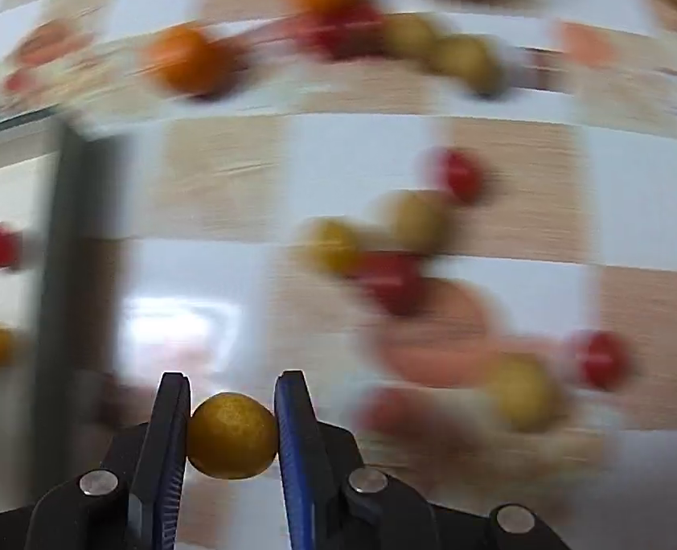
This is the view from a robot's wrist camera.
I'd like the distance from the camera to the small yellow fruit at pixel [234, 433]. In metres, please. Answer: Approx. 0.105m
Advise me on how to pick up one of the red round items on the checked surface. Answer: Close the jaws gently around its sides, using just enough force to keep it from slipping or being crushed.
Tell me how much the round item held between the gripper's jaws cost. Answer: I can't tell its price from the photo.
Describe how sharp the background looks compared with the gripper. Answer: The background is blurry, while the gripper looks much sharper.
